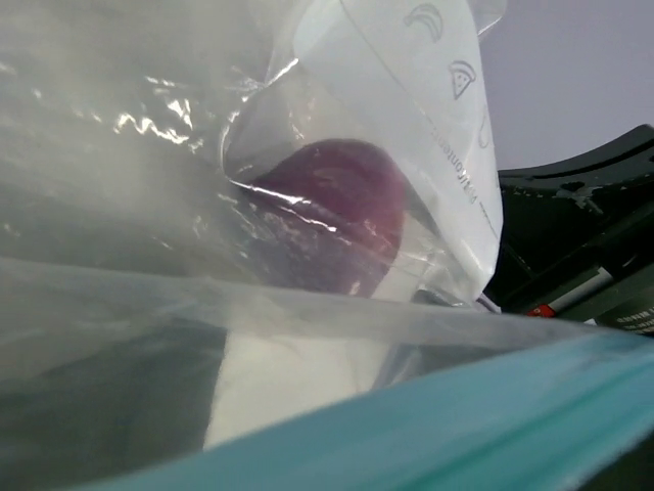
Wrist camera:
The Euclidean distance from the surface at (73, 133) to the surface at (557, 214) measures 18.9 cm.
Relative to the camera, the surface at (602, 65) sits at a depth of 52.1 cm.
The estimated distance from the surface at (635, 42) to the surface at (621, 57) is 1.9 cm.
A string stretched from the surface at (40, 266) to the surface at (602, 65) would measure 65.5 cm.
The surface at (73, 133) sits 10.1 cm from the camera.
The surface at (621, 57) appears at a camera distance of 50.8 cm.
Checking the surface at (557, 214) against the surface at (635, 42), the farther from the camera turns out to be the surface at (635, 42).
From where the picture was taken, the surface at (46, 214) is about 9.6 cm away.
